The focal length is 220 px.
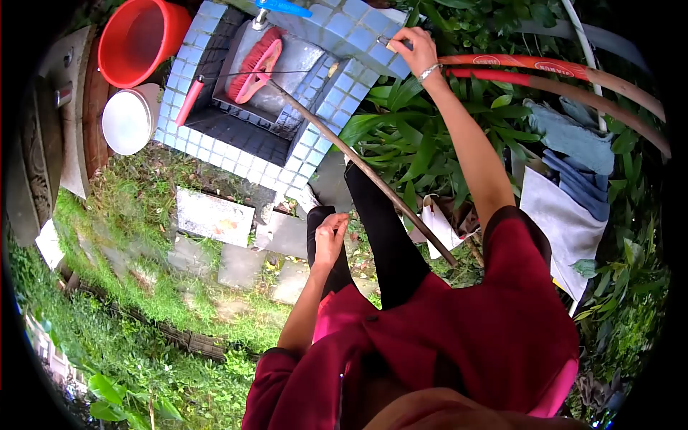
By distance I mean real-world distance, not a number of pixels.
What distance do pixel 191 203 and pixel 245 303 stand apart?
44.81 inches

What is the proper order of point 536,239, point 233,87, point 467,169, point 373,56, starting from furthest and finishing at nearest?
point 233,87
point 373,56
point 467,169
point 536,239

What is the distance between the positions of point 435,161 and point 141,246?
194.7 centimetres

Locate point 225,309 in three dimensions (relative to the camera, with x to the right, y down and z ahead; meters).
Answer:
(-1.232, 0.994, 1.904)

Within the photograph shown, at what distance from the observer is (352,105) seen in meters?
0.578

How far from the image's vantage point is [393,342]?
20.8 cm

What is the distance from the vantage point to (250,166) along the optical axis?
2.193 ft

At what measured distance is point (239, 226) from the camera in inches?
47.05

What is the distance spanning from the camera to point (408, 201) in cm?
79.4

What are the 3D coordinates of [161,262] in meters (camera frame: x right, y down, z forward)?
(-1.439, 0.378, 1.264)

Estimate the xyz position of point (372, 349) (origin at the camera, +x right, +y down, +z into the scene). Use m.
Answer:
(0.033, 0.152, 0.213)

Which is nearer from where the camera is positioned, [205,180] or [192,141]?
[192,141]

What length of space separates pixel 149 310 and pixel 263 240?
80.47 inches

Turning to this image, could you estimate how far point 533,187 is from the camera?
39.6 centimetres

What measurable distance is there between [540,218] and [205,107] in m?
1.207

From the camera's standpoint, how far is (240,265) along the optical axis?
4.753ft

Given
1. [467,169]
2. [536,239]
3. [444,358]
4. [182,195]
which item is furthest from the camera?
[182,195]

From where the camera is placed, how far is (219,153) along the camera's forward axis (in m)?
0.620

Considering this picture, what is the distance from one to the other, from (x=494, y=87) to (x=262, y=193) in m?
1.095

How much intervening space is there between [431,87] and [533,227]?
0.264m

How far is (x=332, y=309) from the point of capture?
1.663 ft

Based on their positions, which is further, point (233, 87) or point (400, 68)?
point (233, 87)

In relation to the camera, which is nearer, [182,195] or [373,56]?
[373,56]
